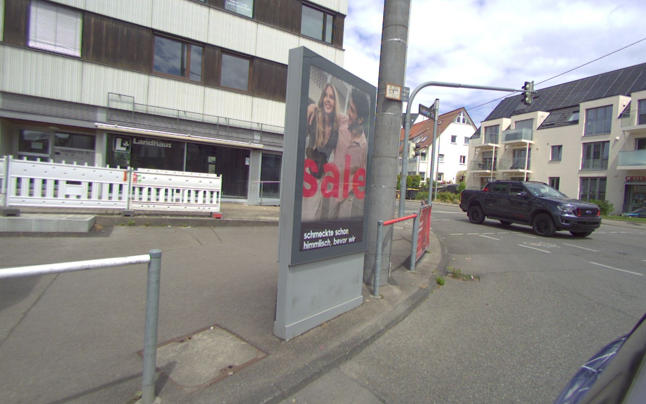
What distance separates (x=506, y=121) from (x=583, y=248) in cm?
3133

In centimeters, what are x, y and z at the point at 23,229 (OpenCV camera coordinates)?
(-564, 50, 638)

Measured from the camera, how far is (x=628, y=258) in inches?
316

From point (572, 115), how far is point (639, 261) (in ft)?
94.8

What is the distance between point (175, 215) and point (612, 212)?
3204cm

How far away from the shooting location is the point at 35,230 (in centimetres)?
647

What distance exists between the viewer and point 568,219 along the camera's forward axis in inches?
433

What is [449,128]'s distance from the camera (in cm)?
5294

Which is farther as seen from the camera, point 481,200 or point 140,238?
point 481,200

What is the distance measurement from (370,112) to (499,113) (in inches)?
1654

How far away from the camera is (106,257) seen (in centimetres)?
526

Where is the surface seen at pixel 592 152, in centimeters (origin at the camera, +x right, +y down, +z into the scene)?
(2318, -414, 3000)

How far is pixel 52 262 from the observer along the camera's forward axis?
4.82 m

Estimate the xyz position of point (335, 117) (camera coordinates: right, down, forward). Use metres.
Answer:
(0.13, -0.84, 3.52)

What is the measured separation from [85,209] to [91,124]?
4.36 meters

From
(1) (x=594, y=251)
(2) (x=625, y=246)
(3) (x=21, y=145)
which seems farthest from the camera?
(3) (x=21, y=145)

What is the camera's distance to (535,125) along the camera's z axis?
33.2 metres

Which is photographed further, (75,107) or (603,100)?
(603,100)

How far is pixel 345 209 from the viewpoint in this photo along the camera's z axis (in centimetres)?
384

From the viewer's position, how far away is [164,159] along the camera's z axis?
899 inches

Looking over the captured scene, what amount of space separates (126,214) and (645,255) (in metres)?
12.4

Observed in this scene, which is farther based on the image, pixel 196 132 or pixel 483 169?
pixel 483 169

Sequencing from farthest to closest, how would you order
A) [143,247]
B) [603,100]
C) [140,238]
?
[603,100]
[140,238]
[143,247]
